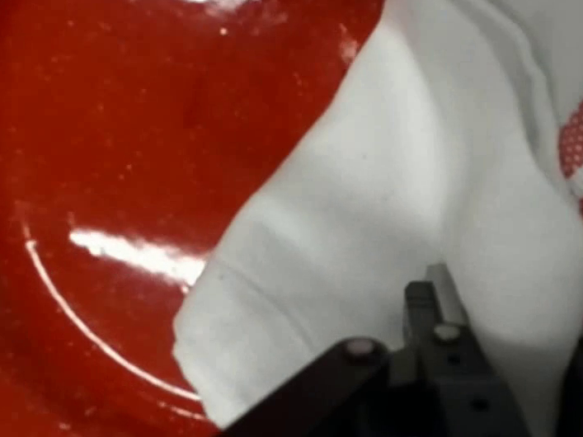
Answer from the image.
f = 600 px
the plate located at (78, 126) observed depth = 19.8 cm
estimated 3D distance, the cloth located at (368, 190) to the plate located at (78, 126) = 9.7 cm
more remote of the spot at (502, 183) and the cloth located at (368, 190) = The cloth located at (368, 190)
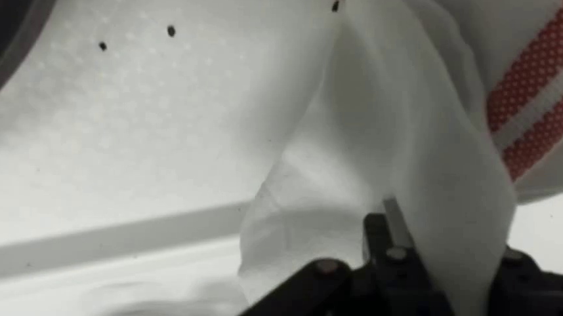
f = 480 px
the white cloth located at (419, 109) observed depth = 13.8 cm
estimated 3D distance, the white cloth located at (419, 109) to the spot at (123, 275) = 22.6 cm
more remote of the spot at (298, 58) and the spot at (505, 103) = The spot at (298, 58)
